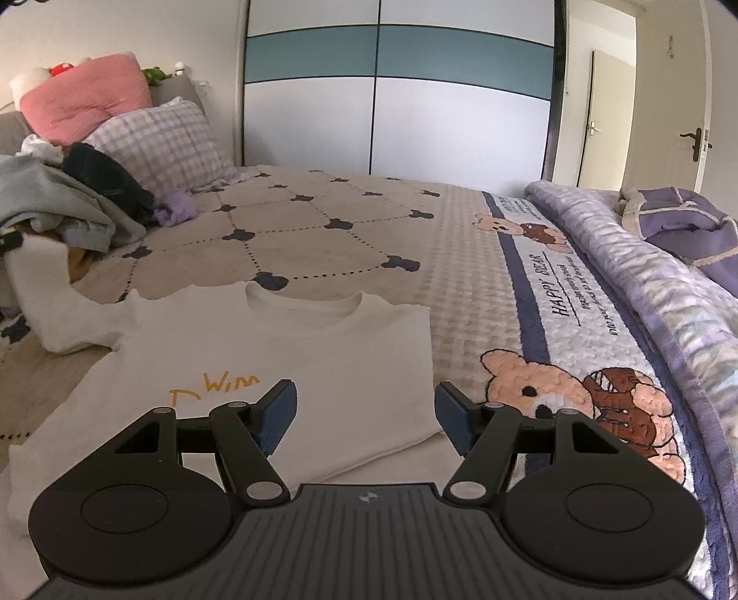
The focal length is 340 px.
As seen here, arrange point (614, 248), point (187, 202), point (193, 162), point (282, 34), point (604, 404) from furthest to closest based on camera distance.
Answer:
point (282, 34) > point (193, 162) > point (187, 202) > point (614, 248) > point (604, 404)

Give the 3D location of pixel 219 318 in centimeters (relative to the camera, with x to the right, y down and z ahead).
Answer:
(-16.1, 1.0, 35.3)

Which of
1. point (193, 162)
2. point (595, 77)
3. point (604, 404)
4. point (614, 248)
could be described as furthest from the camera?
point (595, 77)

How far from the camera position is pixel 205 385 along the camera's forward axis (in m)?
0.273

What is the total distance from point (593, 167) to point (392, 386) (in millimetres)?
3553

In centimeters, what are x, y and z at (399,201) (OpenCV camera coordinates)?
(8.5, -28.8, 88.9)

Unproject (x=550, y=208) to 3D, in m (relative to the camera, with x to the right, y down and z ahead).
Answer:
(0.533, -0.294, 0.880)

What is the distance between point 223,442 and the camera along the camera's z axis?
0.069 metres

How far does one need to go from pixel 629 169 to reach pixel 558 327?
2.404 meters

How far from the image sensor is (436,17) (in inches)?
47.43

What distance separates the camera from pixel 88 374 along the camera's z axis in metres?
0.256

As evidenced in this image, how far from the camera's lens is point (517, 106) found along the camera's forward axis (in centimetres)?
134.1

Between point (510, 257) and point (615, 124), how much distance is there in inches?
116.06

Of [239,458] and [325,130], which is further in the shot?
[325,130]

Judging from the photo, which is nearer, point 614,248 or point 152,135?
point 614,248

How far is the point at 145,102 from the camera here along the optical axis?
80.0cm

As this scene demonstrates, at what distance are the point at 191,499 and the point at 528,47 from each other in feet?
6.185

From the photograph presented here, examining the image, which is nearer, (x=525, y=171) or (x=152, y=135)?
(x=152, y=135)

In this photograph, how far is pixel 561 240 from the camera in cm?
71.8

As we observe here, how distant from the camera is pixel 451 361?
332mm

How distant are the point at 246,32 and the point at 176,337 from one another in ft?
6.717

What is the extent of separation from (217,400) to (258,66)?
6.555 feet

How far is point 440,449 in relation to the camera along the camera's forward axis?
236mm
